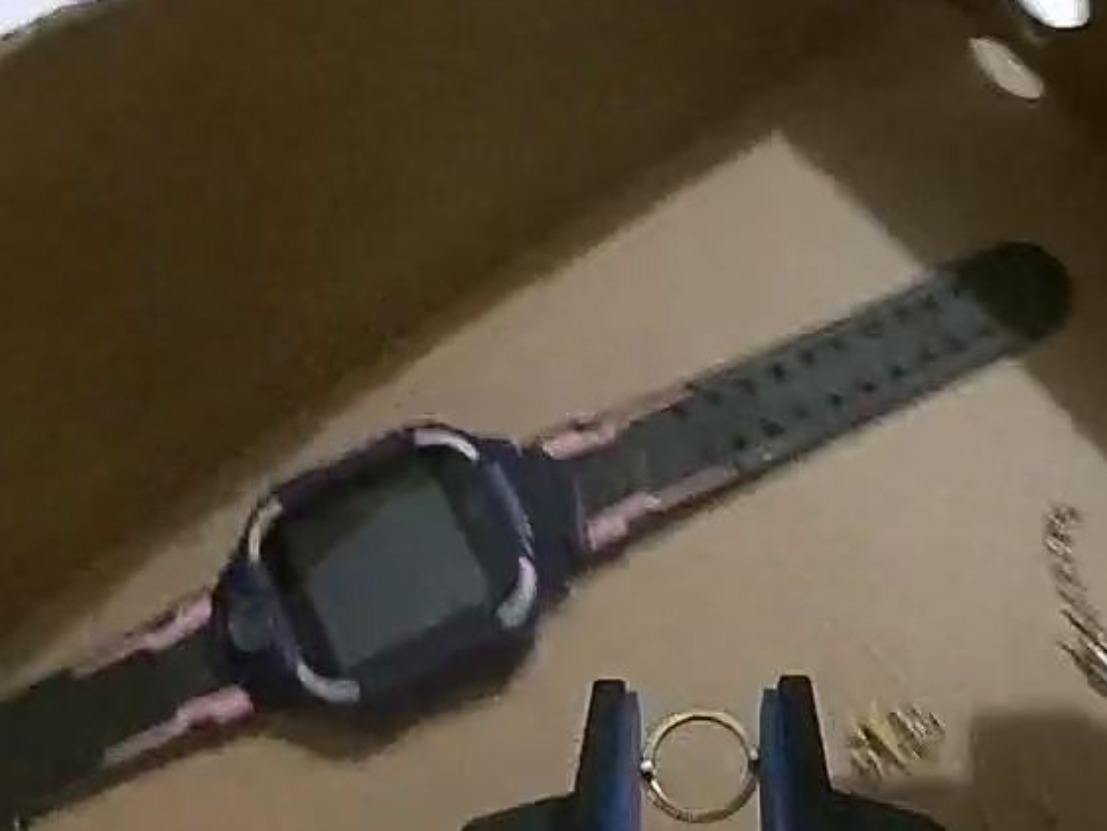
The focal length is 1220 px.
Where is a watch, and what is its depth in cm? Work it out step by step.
Pixel: (391, 577)
Edge pixels: (436, 425), (524, 653)
Apparent span = √((524 - 436)² + (653 - 425)²) = 244 px
Real span ≈ 3.8 cm
Distance = focal length · real span / apparent span = 1220 · 3.8 / 244 = 19.0 cm
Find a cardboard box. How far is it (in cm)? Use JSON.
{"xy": [577, 77], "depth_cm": 19.2}
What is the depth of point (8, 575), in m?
0.172
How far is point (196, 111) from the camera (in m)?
0.140
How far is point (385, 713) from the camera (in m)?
0.183
